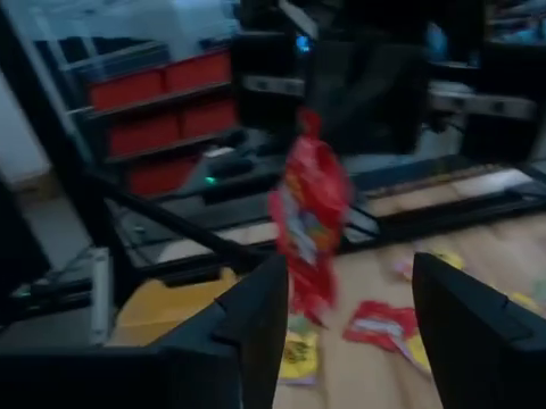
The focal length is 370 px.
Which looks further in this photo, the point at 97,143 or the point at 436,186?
the point at 97,143

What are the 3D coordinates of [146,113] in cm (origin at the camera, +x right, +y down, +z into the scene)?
(-89.0, -64.7, 271.1)

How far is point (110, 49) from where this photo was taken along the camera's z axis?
281.6cm

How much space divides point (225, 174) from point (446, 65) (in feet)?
2.638

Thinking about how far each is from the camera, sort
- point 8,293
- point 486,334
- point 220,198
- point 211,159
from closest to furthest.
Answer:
point 486,334
point 8,293
point 220,198
point 211,159

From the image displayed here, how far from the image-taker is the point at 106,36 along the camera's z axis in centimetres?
284.5

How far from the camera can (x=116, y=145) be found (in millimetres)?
2826

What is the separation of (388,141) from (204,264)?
0.544 metres

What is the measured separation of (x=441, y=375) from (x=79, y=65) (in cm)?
330.2

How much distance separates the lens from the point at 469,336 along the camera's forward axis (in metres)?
0.068

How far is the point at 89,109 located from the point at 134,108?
1.321 ft

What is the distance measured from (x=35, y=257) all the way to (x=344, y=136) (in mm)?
3519

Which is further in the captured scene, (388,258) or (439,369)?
(388,258)

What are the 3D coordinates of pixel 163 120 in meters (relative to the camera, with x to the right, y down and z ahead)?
(-0.774, -0.594, 2.718)

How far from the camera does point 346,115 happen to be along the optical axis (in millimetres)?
170

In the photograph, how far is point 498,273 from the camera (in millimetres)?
467

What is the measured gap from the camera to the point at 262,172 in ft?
3.033

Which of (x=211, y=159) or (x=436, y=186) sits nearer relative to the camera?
(x=436, y=186)

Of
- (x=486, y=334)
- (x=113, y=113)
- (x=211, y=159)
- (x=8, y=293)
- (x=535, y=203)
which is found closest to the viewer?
(x=486, y=334)

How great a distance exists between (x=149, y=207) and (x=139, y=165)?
2.419 meters

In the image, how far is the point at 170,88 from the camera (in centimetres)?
261.5

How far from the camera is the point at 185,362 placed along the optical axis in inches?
1.70

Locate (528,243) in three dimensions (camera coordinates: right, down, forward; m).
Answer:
(0.369, 0.057, 0.502)
